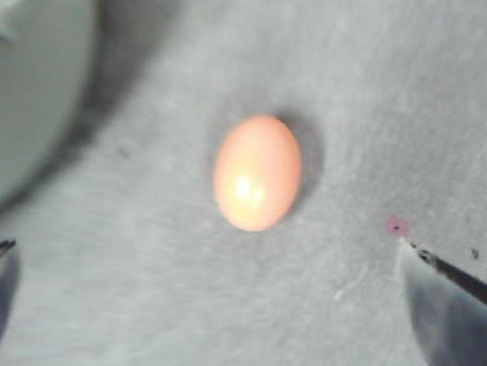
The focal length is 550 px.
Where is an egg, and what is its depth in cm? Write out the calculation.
Position in the image: (258, 156)
Endpoints: (257, 115), (257, 230)
Apparent size = 230 − 115 = 115 px
True size ≈ 5.8 cm
Distance = focal length × true size / apparent size = 550 × 5.8 / 115 = 27.7 cm
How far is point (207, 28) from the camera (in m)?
0.338
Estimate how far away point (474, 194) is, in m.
0.272
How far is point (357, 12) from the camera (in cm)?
31.5
